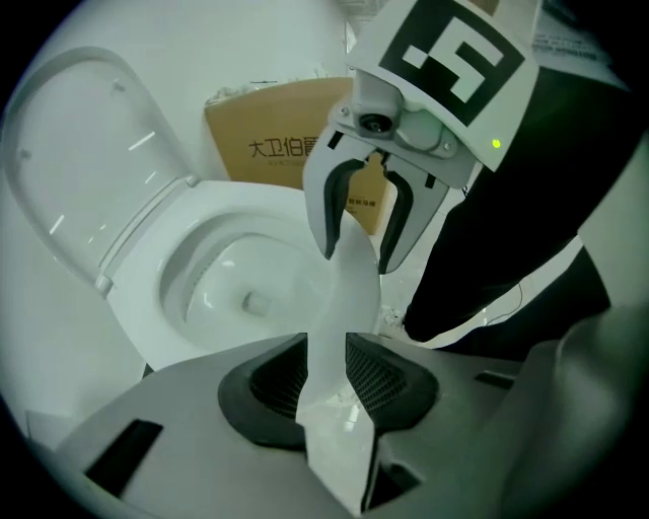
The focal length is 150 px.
Less than 100cm between the lens and the larger carton seen at (275,147)? Answer yes or no. yes
Find the distance between the open bowl seen at (237,290) and the camera. Reply in plain English. 39.7cm from the camera.
How far is the open bowl seen at (237,290) located from the spot at (398,133)? Reply in plain English. Somewhere around 46.8cm.
How long would a straight line from the larger carton seen at (275,147) to the spot at (439,200) be? Reply in plain English. The distance is about 65.8cm.
Taking 100cm as the threshold, is the spot at (253,181) beyond it from the camera? Answer yes or no. no
Does the spot at (439,200) appear closer to the camera than the spot at (284,208) in this picture? Answer yes or no. yes
Measure the spot at (221,138) to the spot at (260,126), straight line. Reply in plain English. Close to 23.4cm.
The spot at (284,208) and the spot at (403,176): distance? Reply in plain English. Somewhere around 21.0cm.
